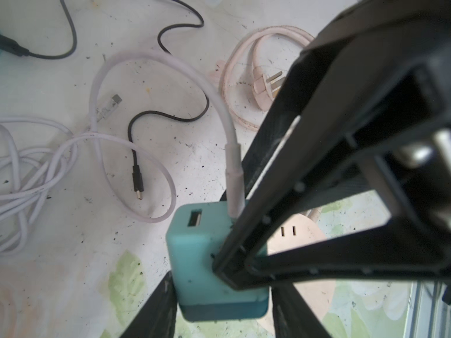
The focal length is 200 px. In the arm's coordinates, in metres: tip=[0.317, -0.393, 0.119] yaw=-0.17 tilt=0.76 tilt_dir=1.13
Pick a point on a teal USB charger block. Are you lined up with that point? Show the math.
Teal USB charger block: pixel (195, 259)
Where the gripper would land, going straight down: (224, 283)
Offset right in the image ≈ -0.017 m
Offset up in the image ≈ 0.013 m
Image right, in the arm's axes = (cos(yaw), sin(yaw)) = (cos(-0.17), sin(-0.17)) = (0.986, -0.169)
Image up, in the arm's axes = (-sin(yaw), cos(yaw)) = (0.169, 0.986)
Move = offset right · image right + offset up · image up = -0.017 · (0.986, -0.169) + 0.013 · (0.169, 0.986) = (-0.015, 0.016) m
Target = tip + move = (0.317, -0.393) + (-0.015, 0.016) = (0.302, -0.377) m
Length of the move = √((-0.015)² + 0.016²) = 0.022 m
Lined up (within 0.02 m)? 0.022 ≥ 0.02, so no
